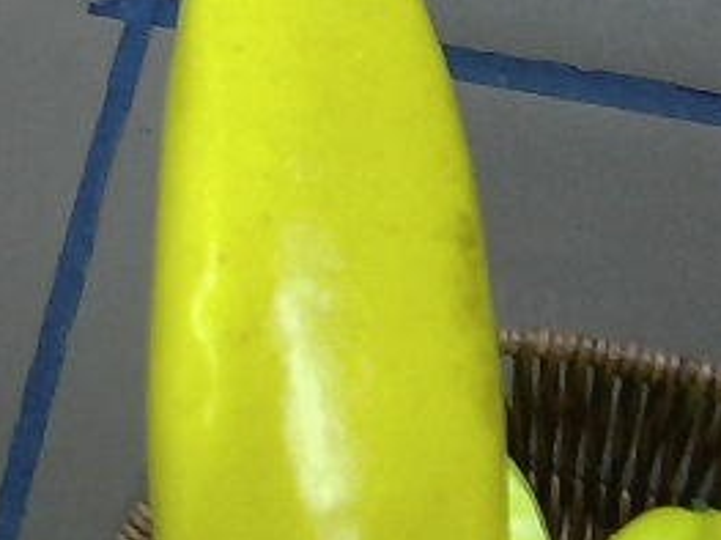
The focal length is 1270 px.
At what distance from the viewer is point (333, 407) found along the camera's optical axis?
129 mm

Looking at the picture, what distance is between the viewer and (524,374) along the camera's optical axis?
1.070 feet

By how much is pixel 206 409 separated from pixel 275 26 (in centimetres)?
5.0

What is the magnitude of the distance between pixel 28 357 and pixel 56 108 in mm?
78

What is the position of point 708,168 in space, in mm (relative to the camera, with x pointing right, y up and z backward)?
(96, 29, -365)

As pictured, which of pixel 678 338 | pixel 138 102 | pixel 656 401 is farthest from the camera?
pixel 138 102

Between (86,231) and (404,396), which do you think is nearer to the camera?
(404,396)

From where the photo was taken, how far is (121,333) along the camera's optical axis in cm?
37.8

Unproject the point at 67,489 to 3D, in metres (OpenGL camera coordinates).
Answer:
(-0.087, -0.066, -0.375)

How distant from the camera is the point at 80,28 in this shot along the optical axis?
15.37 inches

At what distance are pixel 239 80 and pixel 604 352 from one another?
0.186 m

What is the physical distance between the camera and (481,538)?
13.1 centimetres

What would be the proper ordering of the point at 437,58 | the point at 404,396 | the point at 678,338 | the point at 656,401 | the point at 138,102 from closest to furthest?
the point at 404,396, the point at 437,58, the point at 656,401, the point at 678,338, the point at 138,102

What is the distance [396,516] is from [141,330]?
0.855 feet

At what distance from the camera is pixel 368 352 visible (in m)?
0.131

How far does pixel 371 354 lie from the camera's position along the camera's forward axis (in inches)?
5.17

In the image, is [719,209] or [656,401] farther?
[719,209]

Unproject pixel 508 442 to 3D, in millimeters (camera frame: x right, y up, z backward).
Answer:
(39, -46, -347)

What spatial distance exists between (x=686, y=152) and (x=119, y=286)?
168 millimetres

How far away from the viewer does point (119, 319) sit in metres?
0.379

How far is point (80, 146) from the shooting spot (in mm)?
386

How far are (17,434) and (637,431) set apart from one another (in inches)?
7.03
